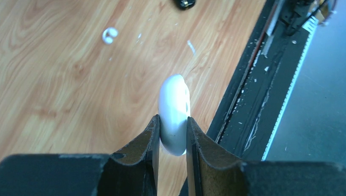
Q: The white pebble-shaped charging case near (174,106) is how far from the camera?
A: The camera is 13.7 centimeters from the white pebble-shaped charging case near (174,106).
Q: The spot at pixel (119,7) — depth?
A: I'd say 33.8 centimeters.
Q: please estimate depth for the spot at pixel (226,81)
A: 40.0 centimeters, roughly.
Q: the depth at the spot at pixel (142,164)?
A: 6.4 centimeters.
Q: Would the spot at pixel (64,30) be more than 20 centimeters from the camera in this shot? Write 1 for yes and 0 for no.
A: 1
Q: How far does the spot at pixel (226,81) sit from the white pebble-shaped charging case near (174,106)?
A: 29.0 centimeters
